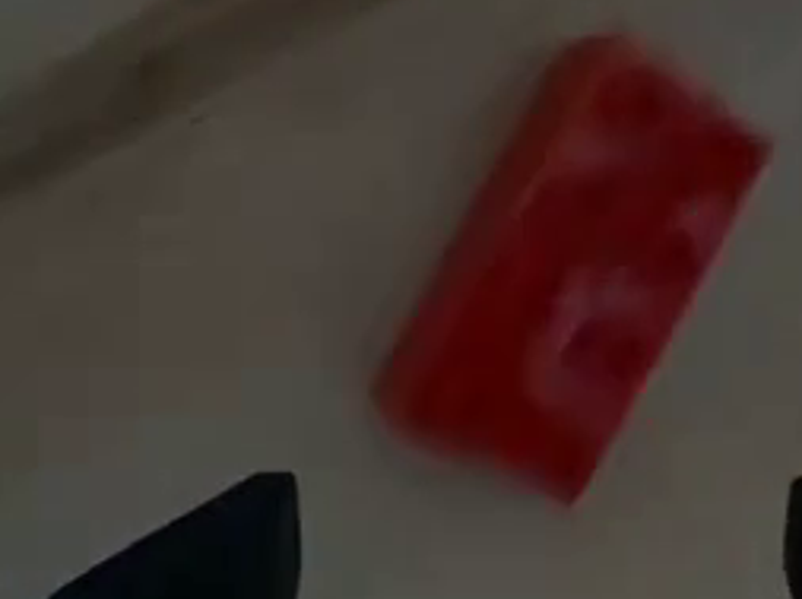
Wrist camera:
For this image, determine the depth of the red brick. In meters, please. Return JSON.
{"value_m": 0.151}
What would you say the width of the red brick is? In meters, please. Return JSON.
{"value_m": 0.037}
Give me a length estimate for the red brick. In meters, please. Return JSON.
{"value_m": 0.064}
